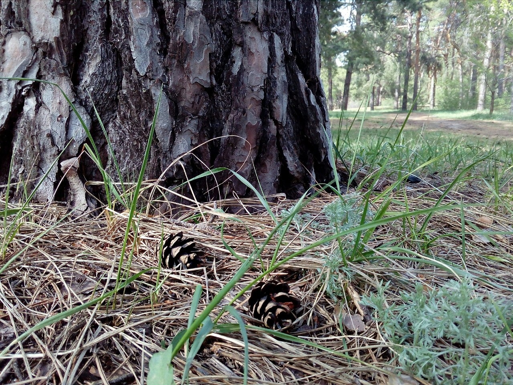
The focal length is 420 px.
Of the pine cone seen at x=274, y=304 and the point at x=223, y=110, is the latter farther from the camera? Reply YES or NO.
YES
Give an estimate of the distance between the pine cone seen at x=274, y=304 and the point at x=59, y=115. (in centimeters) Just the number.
28.5
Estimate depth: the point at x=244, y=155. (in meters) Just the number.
0.431
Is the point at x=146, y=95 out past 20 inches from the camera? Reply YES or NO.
NO
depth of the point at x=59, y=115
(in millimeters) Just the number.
423
